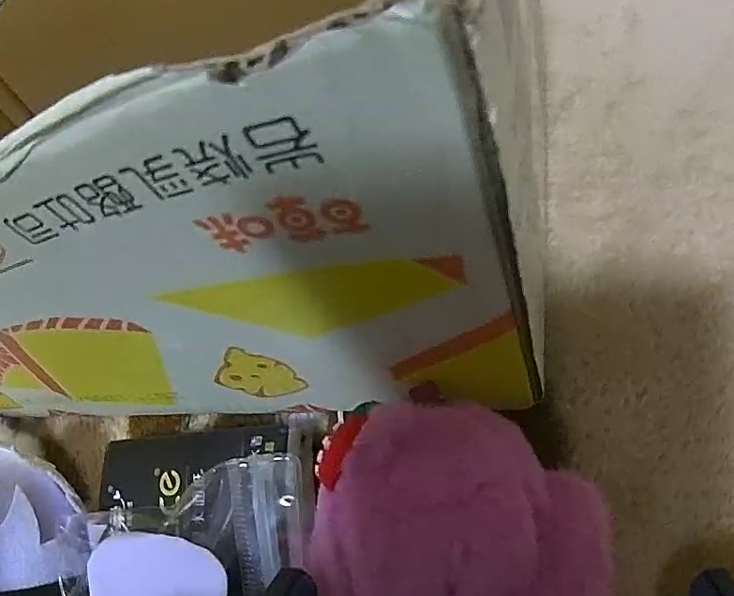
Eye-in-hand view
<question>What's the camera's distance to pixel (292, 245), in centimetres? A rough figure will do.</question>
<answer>Somewhere near 9 cm.</answer>
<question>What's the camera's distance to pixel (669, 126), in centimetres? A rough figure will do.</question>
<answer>Somewhere near 17 cm.</answer>
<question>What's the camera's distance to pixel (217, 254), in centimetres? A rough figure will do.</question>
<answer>Somewhere near 9 cm.</answer>
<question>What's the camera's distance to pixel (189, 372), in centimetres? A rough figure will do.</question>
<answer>Somewhere near 14 cm.</answer>
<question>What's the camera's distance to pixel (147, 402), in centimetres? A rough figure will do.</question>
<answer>Somewhere near 16 cm.</answer>
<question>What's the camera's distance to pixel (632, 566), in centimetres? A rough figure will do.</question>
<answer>Somewhere near 12 cm.</answer>
